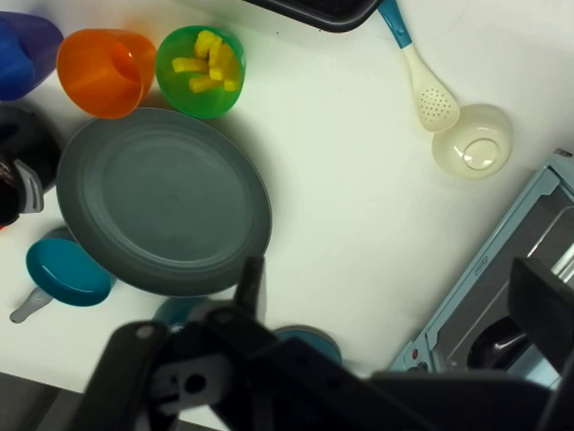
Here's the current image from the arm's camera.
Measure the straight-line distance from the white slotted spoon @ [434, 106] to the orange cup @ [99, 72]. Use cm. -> Around 33.6 centimetres.
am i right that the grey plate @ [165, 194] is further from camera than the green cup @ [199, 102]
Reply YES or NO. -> YES.
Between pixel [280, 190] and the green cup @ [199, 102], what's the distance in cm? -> Around 14.8 centimetres.
